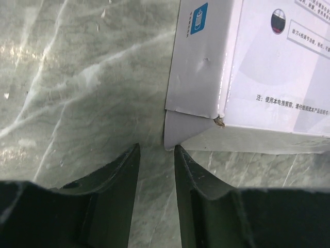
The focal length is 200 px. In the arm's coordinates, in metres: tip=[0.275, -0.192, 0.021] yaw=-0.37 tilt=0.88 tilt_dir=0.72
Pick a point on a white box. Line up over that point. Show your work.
White box: pixel (268, 62)
Going straight down, the gripper lands at: (150, 146)
Gap right in the picture ~ 0.051 m
Gap up in the picture ~ 0.059 m
Picture right, in the arm's axes = (cos(yaw), sin(yaw)) = (cos(-0.37), sin(-0.37)) = (0.932, -0.362)
Picture up, in the arm's axes = (-sin(yaw), cos(yaw)) = (0.362, 0.932)
Move = gap right * picture right + gap up * picture up = 0.051 * (0.932, -0.362) + 0.059 * (0.362, 0.932) = (0.069, 0.037) m
Target = tip + move = (0.275, -0.192) + (0.069, 0.037) = (0.344, -0.155) m
Length of the move = sqrt(0.069**2 + 0.037**2) = 0.078 m
Already lined up (within 0.02 m)? 0.078 >= 0.02, so no
